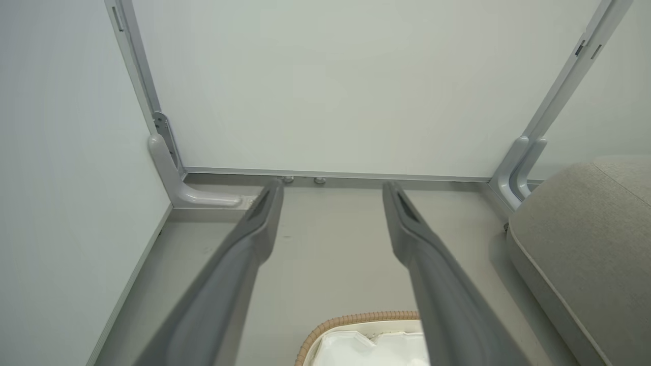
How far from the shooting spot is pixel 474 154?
28.44 inches

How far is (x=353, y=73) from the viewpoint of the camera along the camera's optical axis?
21.51 inches

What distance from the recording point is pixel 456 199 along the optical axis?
2.651ft

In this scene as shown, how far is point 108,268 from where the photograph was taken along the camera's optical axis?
363mm

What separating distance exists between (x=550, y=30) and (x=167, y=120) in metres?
0.887

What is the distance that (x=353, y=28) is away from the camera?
0.488 meters

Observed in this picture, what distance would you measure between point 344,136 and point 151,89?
0.449 metres

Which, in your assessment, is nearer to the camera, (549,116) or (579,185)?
(579,185)

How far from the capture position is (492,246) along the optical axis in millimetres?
670

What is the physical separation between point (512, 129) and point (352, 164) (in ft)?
1.500

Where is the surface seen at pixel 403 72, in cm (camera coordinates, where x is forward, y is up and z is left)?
(55.4, 22.9, -17.4)

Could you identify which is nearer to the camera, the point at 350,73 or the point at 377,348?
the point at 377,348

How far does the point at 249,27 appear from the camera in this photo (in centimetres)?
47.0

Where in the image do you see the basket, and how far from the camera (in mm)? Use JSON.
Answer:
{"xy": [350, 321], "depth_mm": 349}

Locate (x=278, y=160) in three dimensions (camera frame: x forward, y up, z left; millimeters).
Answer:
(675, 39, 128)

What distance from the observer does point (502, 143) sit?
0.705 metres

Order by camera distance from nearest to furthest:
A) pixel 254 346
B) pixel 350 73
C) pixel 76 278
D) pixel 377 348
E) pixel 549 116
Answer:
pixel 76 278, pixel 377 348, pixel 254 346, pixel 350 73, pixel 549 116

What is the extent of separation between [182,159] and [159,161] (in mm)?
171
